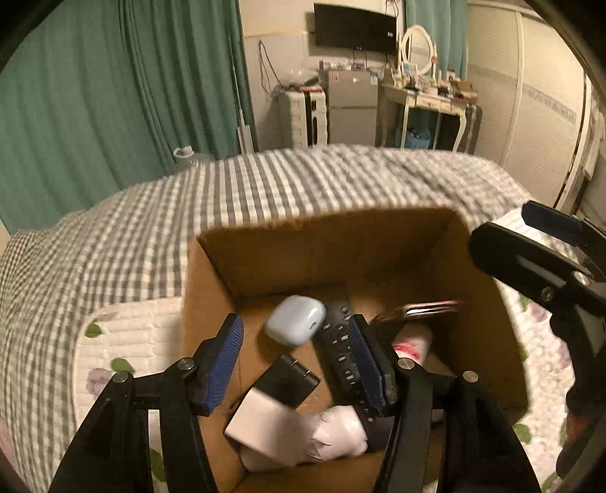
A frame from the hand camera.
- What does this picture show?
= Black gripper fingers reach over an open box of small household items on a bed, with a bedroom behind it.
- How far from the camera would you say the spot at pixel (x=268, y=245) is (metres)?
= 0.174
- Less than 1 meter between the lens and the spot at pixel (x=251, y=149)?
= no
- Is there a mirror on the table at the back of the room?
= Yes, there is.
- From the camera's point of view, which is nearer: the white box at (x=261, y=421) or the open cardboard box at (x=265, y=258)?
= white box
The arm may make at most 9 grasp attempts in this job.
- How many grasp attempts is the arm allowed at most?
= The arm is allowed at most 9 grasp attempts.
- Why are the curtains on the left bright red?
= The curtains on the left are not red; they are green.
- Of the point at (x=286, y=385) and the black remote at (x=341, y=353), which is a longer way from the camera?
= black remote
